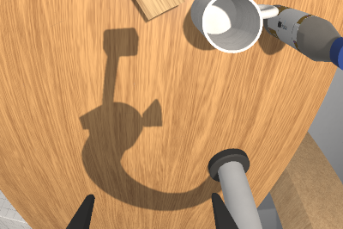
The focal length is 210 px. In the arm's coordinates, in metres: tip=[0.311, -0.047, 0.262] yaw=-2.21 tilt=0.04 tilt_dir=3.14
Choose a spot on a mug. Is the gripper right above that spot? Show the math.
Mug: at (230, 19)
Where the gripper would land: (155, 53)
Error right in the picture: about 0.104 m
Error up in the picture: about 0.051 m
Picture right, in the arm's axes = (cos(yaw), sin(yaw)) = (cos(-2.21), sin(-2.21)) = (-0.597, -0.803)
Picture up, in the arm's axes = (-sin(yaw), cos(yaw)) = (0.803, -0.597)
Move = error right * picture right + error up * picture up = 0.104 * (-0.597, -0.803) + 0.051 * (0.803, -0.597) = (-0.021, -0.114) m
Goal = tip + move = (0.311, -0.047) + (-0.021, -0.114) = (0.290, -0.161) m
Length of the move = sqrt((-0.021)^2 + (-0.114)^2) = 0.116 m
Lined up (within 0.02 m)? 0.116 >= 0.02, so no
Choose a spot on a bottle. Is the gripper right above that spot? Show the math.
Bottle: at (312, 37)
Where the gripper would land: (155, 53)
Error right in the picture: about 0.160 m
Error up in the picture: about 0.061 m
Picture right, in the arm's axes = (cos(yaw), sin(yaw)) = (cos(-2.21), sin(-2.21)) = (-0.597, -0.803)
Picture up, in the arm's axes = (-sin(yaw), cos(yaw)) = (0.803, -0.597)
Move = error right * picture right + error up * picture up = 0.160 * (-0.597, -0.803) + 0.061 * (0.803, -0.597) = (-0.047, -0.165) m
Goal = tip + move = (0.311, -0.047) + (-0.047, -0.165) = (0.264, -0.212) m
Length of the move = sqrt((-0.047)^2 + (-0.165)^2) = 0.172 m
Lined up (within 0.02 m)? 0.172 >= 0.02, so no
